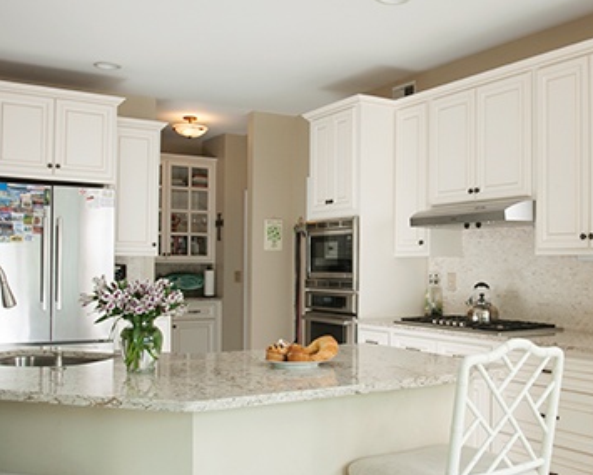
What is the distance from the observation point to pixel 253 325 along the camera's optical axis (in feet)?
21.0

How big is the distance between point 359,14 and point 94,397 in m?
2.82

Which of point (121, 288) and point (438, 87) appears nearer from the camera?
point (121, 288)

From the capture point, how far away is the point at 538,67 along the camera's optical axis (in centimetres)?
382

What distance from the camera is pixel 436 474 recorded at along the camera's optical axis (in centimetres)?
209

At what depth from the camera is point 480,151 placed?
4.23 meters

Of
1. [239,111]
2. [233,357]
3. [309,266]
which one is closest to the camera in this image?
[233,357]

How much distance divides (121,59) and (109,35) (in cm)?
51

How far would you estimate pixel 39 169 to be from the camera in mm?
4915

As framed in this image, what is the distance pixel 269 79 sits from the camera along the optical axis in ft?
17.8

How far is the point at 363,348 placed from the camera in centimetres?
297

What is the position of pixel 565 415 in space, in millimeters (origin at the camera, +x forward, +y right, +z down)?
(3300, 1296, 857)

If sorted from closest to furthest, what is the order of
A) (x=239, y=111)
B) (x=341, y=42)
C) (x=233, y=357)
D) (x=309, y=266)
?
(x=233, y=357) < (x=341, y=42) < (x=309, y=266) < (x=239, y=111)

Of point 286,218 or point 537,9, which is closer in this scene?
point 537,9

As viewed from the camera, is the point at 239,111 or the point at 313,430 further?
the point at 239,111

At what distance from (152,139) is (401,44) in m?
2.15

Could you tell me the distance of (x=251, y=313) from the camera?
6.38 meters

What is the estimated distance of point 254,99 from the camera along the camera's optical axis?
6.08 metres

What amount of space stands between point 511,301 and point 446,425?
202 centimetres

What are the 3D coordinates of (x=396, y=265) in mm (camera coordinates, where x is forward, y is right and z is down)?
(5055, 731, 200)

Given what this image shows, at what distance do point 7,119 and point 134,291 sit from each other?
10.0 feet

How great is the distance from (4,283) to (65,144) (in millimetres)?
2768

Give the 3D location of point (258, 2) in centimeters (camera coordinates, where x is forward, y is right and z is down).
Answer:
(385, -21, -128)
